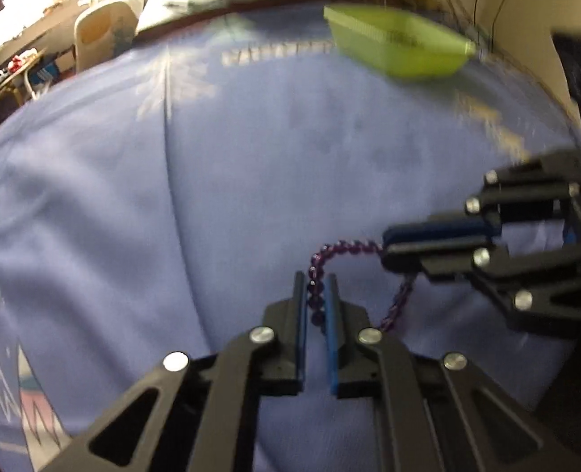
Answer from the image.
The camera depth at the blue tablecloth at [219, 186] is 17.5cm.
The z-distance from the camera to the green plastic basket at [398, 43] is 21.4cm.
Of the pair the spot at [480, 95] and the spot at [355, 290], the one farther out is the spot at [480, 95].
